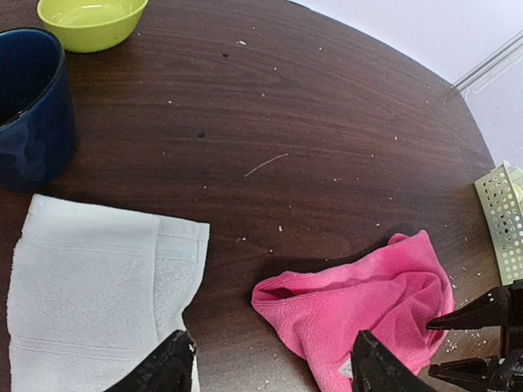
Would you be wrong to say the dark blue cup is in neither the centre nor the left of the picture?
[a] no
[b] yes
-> b
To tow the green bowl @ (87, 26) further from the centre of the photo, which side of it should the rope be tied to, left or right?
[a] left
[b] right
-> a
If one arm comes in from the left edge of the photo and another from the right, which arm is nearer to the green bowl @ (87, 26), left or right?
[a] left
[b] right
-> a
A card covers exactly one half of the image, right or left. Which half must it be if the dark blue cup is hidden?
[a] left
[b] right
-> a
